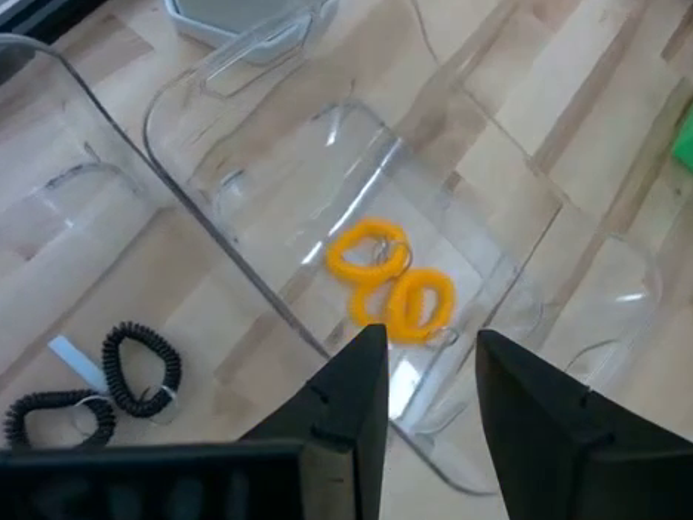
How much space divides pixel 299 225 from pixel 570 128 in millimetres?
242

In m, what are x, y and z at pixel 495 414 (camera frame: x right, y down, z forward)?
(0.028, 0.029, 0.089)

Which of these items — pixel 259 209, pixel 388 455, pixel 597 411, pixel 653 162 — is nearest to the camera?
pixel 597 411

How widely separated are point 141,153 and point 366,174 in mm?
155

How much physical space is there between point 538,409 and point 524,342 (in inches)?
11.47

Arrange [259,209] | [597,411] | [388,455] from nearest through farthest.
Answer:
[597,411] → [388,455] → [259,209]

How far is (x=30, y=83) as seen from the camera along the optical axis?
342 mm

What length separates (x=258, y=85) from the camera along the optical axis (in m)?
0.362

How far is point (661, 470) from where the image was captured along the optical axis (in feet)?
0.141

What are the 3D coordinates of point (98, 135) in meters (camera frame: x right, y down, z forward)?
(-0.166, -0.084, 0.340)

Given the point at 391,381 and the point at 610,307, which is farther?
the point at 610,307

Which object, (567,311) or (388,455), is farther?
(567,311)

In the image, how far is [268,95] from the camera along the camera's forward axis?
0.361 meters

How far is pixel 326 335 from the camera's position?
32.6 centimetres

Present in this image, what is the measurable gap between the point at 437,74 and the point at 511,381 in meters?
0.351

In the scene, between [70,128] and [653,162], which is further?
[653,162]

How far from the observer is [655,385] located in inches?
13.51

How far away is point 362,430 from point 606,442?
0.103ft

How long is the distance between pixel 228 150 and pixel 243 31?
0.082m

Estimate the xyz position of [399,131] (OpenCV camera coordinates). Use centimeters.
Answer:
(4.1, -9.9, 36.7)

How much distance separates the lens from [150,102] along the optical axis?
35.0 centimetres

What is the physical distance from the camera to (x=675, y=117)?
0.402 metres

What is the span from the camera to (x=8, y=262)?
0.314 m
